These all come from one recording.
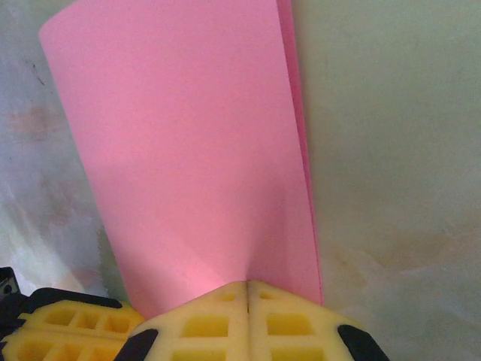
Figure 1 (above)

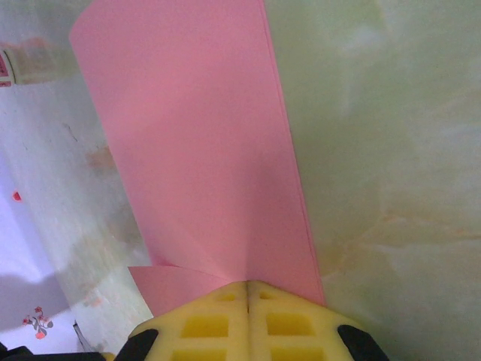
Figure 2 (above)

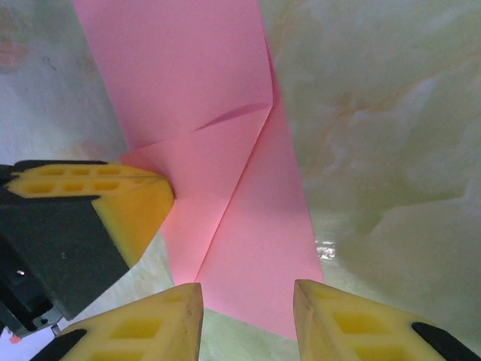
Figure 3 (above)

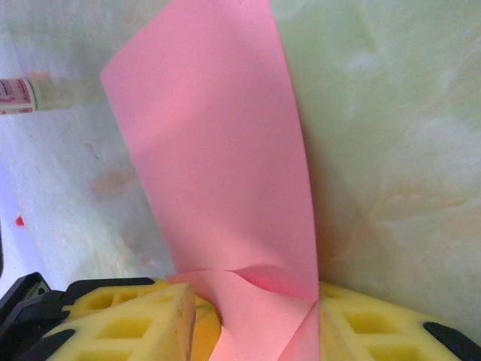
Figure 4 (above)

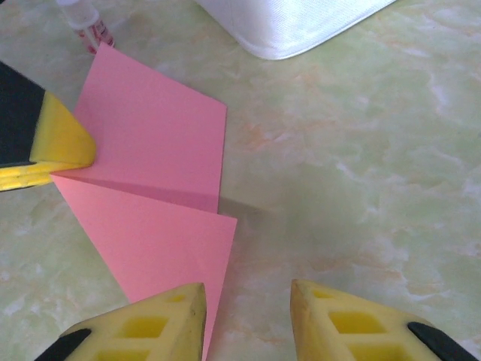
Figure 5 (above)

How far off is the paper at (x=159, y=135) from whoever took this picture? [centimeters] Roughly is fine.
19 cm

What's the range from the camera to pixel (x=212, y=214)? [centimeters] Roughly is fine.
17 cm

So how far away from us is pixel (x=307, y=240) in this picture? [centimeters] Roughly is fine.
18 cm

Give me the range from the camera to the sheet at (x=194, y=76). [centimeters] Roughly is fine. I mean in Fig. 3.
11 cm

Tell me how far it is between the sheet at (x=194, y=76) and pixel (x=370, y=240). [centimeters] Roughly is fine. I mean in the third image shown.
8 cm

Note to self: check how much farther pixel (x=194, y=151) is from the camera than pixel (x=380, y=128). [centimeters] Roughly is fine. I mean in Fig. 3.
5 cm

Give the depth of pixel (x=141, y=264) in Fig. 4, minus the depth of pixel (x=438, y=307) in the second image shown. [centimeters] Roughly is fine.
14 cm

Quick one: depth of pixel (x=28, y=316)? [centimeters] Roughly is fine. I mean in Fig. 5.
18 cm

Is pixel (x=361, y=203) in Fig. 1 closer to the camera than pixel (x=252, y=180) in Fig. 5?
yes

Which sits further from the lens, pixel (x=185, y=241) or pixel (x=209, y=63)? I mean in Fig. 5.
pixel (x=209, y=63)

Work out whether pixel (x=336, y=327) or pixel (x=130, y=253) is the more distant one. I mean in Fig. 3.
pixel (x=130, y=253)

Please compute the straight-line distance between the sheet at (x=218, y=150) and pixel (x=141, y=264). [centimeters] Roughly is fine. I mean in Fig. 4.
12 cm

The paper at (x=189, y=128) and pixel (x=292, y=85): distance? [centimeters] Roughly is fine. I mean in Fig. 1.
4 cm

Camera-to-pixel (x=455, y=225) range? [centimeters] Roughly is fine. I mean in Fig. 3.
7 cm

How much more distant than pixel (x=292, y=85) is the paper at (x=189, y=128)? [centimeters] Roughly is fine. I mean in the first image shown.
2 cm

